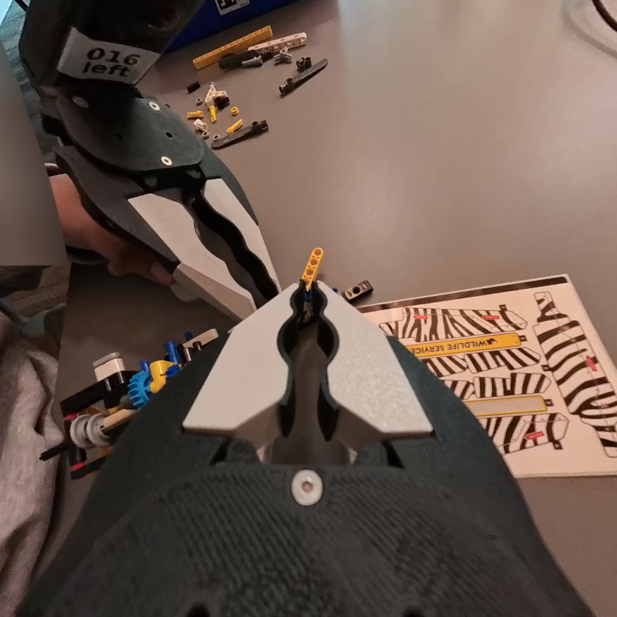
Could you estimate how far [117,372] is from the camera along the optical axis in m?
0.15

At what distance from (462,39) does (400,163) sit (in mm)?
160

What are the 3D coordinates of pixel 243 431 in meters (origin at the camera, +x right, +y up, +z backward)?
(-0.016, -0.031, -0.064)

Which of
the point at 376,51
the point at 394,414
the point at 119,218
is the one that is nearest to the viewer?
the point at 394,414

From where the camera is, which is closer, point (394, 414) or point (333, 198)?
point (394, 414)

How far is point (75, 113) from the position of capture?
0.13m

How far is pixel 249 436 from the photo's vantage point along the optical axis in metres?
0.07

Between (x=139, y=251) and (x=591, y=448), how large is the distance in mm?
278

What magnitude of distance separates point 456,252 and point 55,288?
149.9 cm

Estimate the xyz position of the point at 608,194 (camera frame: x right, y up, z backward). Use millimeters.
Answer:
(199, 75, -172)

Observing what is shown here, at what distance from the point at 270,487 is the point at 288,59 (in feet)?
1.31

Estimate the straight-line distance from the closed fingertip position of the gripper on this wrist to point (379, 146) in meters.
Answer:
0.16

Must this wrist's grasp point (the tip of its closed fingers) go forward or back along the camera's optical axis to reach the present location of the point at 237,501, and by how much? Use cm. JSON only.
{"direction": "back", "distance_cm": 10.5}

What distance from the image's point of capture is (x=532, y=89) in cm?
21.3

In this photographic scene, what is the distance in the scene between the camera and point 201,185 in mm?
174

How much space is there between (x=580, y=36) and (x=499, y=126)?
0.383 feet

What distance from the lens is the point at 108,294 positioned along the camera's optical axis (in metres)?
0.23

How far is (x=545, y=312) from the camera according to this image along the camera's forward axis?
0.16 meters

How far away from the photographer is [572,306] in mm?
154

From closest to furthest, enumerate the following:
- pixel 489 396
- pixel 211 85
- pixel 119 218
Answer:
pixel 119 218 → pixel 489 396 → pixel 211 85

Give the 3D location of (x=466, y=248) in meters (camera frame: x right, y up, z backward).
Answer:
(0.110, 0.041, -0.179)

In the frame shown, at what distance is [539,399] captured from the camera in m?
0.14

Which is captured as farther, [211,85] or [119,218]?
[211,85]

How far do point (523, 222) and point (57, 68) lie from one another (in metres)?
0.28

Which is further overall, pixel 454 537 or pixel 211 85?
pixel 211 85

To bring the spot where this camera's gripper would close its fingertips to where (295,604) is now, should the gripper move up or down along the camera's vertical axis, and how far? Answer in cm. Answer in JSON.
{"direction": "down", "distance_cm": 5.7}

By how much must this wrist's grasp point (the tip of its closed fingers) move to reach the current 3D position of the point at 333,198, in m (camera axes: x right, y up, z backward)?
(0.021, 0.078, -0.065)
